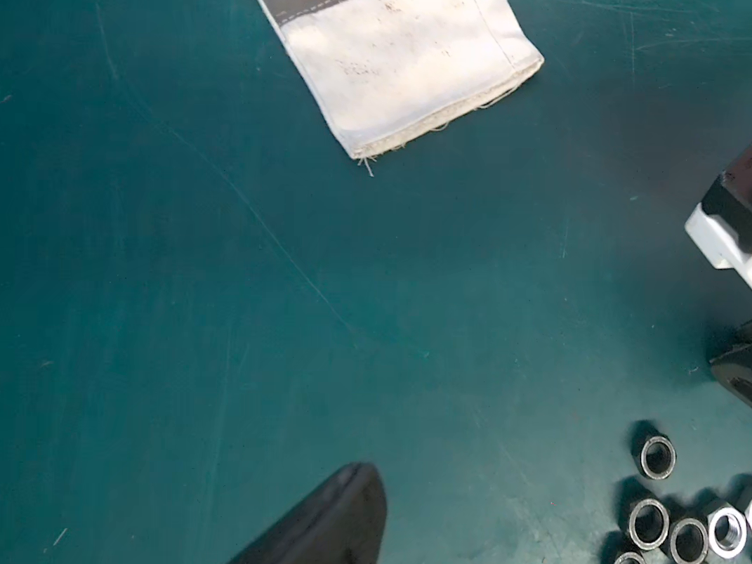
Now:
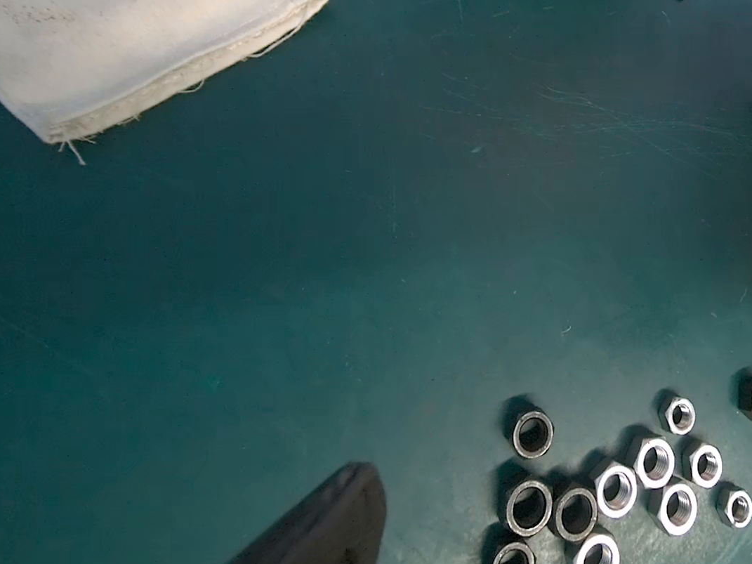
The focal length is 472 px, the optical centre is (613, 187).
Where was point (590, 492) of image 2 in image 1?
[703, 526]
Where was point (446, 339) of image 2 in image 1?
[593, 357]
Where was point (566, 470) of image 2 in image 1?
[681, 500]
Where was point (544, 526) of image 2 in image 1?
[659, 546]
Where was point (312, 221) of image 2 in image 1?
[506, 239]
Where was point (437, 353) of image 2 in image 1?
[585, 367]
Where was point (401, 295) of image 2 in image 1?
[563, 312]
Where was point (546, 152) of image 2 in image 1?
[690, 208]
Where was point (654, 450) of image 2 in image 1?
out of view
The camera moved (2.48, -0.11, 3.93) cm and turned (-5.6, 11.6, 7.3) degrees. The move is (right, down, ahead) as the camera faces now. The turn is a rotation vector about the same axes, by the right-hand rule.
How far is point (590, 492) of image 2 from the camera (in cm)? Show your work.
Same point in image 1: (703, 526)
Lens distortion: small, but non-square pixels can throw off triangulation
Estimated depth: about 23.6 cm
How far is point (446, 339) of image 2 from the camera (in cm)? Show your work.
Same point in image 1: (593, 357)
Lens distortion: small, but non-square pixels can throw off triangulation
Estimated depth: about 22.8 cm
